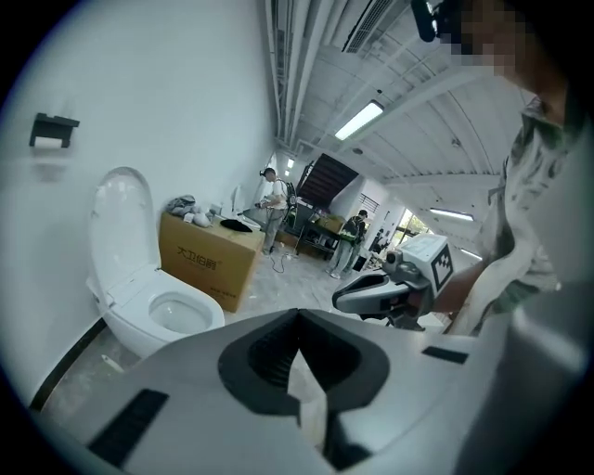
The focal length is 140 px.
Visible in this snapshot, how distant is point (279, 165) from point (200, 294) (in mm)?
5622

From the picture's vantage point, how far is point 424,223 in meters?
4.079

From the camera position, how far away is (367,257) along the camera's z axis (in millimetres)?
3871

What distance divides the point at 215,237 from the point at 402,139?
127.09 inches

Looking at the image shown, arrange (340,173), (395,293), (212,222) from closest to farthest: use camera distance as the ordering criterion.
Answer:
1. (395,293)
2. (212,222)
3. (340,173)

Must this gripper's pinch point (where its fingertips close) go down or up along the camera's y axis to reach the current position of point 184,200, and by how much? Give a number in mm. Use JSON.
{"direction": "up", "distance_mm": 374}

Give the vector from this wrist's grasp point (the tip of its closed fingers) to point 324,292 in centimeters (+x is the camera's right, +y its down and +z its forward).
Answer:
(46.1, 88.0, 218.9)

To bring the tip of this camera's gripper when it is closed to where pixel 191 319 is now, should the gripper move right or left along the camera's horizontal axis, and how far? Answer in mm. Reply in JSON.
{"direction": "left", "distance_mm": 623}

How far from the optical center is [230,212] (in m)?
1.938

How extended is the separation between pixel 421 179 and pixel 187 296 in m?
4.448

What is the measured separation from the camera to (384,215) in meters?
4.219

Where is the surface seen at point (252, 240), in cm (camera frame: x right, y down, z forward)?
(-39.6, 2.0, 122.5)

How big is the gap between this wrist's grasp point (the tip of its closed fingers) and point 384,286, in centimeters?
16.6

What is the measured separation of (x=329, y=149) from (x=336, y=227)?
7.459 feet

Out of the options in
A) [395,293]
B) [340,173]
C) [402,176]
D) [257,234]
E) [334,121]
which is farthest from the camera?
[340,173]

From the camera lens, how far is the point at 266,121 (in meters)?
2.342

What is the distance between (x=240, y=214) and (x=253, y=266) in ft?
6.232

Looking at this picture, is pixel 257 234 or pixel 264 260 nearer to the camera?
pixel 257 234

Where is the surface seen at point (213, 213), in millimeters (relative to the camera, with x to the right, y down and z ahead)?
(-851, -254, 1304)

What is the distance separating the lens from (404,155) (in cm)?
227.5

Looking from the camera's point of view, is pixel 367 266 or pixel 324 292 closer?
pixel 324 292

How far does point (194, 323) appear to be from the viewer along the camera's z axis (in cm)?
63.0

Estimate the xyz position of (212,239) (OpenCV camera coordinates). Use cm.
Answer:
(-64.2, 0.9, 96.6)

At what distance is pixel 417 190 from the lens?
3.120 meters

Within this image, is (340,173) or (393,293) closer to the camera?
(393,293)

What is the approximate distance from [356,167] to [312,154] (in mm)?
1571

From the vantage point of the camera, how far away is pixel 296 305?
1683 mm
